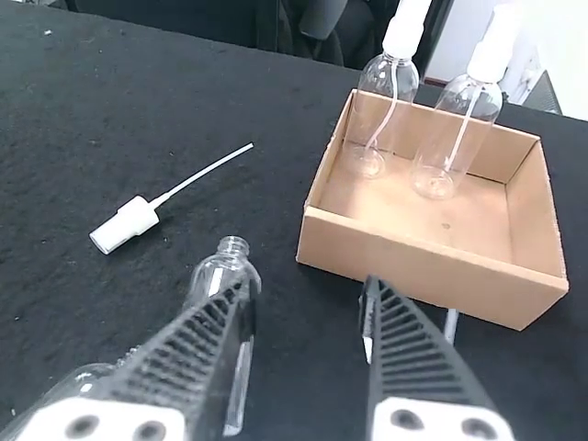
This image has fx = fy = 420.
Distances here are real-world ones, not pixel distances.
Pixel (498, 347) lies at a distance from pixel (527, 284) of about 5.1 cm.
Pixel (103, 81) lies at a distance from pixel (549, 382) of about 41.3 cm.
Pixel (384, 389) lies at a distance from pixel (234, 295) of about 4.9 cm.
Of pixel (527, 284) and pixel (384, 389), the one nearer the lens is pixel (384, 389).
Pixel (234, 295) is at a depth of 11.8 cm.
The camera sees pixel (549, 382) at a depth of 24.3 cm.
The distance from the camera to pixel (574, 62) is 91.4 cm.
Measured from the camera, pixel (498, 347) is 25.3 cm away.
